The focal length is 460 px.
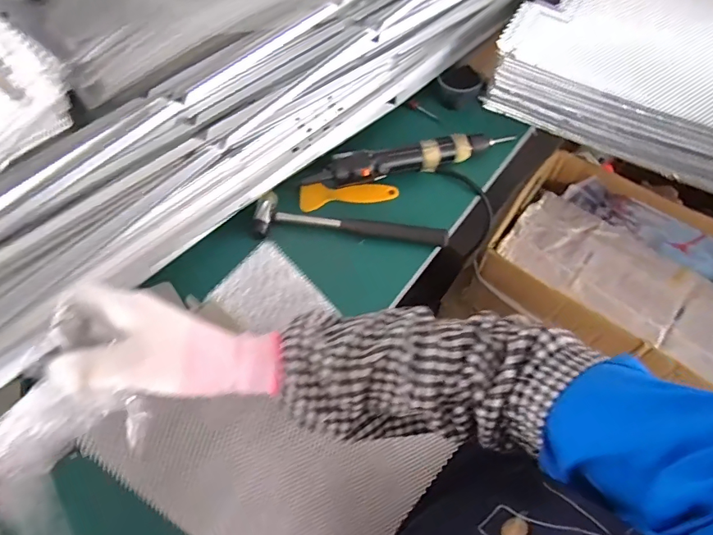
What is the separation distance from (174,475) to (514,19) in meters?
0.664

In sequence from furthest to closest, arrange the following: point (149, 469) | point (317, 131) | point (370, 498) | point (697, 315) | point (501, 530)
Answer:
point (697, 315)
point (317, 131)
point (370, 498)
point (149, 469)
point (501, 530)

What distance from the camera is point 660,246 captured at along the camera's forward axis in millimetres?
748

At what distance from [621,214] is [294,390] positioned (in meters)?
0.700

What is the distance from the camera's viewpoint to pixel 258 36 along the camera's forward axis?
58.2 cm

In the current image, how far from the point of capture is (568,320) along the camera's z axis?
2.150 ft

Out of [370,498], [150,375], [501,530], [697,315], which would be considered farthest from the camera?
[697,315]

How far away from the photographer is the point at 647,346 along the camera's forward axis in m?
0.601

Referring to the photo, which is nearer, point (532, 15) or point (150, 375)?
point (150, 375)

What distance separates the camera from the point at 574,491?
27.3 centimetres

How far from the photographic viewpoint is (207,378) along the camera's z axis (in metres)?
0.326

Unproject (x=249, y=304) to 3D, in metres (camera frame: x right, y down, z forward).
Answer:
(-0.113, 0.039, 0.477)

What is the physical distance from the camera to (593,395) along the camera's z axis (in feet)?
0.917

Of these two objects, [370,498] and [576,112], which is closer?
[370,498]

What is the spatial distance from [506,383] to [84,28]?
606 mm

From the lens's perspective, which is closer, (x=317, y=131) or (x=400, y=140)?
(x=317, y=131)

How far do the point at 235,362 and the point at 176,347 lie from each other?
0.139 ft

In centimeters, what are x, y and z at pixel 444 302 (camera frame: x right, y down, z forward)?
(16.4, 6.5, 85.1)

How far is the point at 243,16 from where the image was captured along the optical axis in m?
0.583

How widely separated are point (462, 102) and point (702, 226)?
0.427 m

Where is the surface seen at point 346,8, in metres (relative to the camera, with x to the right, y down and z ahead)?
(-0.013, -0.348, 0.615)

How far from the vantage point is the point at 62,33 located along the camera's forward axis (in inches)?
21.26

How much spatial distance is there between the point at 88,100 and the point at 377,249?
0.412 m
